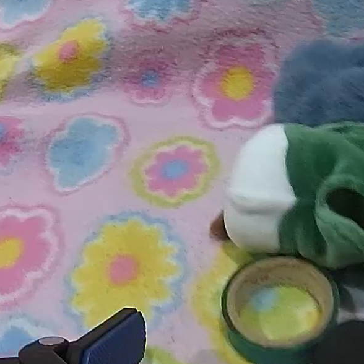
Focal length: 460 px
What's the straight distance from the flowered pink blanket at [29, 52] over to the point at [110, 240]?
a. 34 centimetres
b. 16 centimetres
b.
What's the as-the-crow-flies distance from the green tape roll at [282, 312] to the point at [332, 117]?
a. 10 centimetres
b. 21 centimetres
a.
What distance separates the point at [94, 222] from the point at [266, 329]?
a. 40 centimetres
b. 11 centimetres
c. 5 centimetres
d. 20 centimetres
b.
Between the green tape roll at [282, 312] and the flowered pink blanket at [29, 52], which is nearer the lens?
a. the green tape roll
b. the flowered pink blanket
a.
Which of these two is further from the camera: the point at [266, 329], the point at [94, 222]?
a. the point at [266, 329]
b. the point at [94, 222]
b.
